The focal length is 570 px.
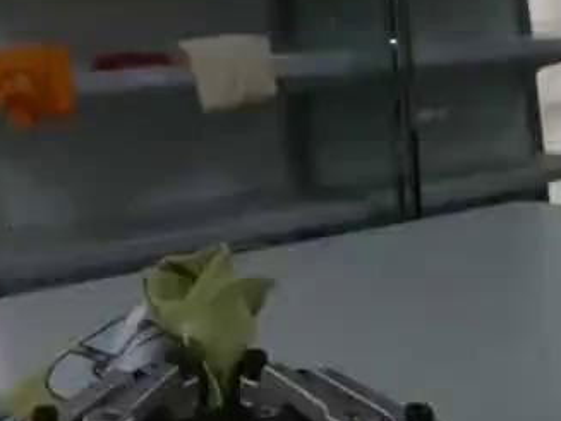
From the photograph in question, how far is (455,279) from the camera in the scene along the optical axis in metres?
0.547

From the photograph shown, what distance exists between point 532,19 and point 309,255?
71.88 inches

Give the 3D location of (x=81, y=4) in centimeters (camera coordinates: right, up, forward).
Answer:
(-53.2, 55.3, 145.2)

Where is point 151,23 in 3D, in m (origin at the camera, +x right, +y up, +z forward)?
(-0.360, 0.522, 1.546)

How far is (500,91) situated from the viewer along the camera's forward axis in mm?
2101

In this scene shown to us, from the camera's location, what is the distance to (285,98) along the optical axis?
1.709 m

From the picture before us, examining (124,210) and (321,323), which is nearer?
(321,323)

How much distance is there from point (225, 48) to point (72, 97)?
355mm

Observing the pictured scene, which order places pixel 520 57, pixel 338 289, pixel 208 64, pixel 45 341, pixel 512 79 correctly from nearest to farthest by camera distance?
pixel 45 341 → pixel 338 289 → pixel 208 64 → pixel 520 57 → pixel 512 79

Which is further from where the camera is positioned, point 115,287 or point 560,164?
point 560,164

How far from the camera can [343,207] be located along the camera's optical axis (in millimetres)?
1434

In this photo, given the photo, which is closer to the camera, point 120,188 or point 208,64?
point 208,64

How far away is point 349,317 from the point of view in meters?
0.462

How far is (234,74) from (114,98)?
41.2 centimetres

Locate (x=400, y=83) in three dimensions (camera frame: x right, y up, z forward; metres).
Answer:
(0.258, 0.281, 1.323)

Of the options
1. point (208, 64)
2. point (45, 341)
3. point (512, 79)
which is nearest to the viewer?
point (45, 341)

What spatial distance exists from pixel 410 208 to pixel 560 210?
1.798 ft

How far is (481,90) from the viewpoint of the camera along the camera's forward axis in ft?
6.764

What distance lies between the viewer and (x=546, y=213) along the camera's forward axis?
32.37 inches

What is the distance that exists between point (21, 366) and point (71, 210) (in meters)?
1.136

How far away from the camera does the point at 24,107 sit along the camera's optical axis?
3.413ft

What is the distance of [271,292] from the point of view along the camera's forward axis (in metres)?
0.536

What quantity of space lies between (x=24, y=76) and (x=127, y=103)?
1.565ft
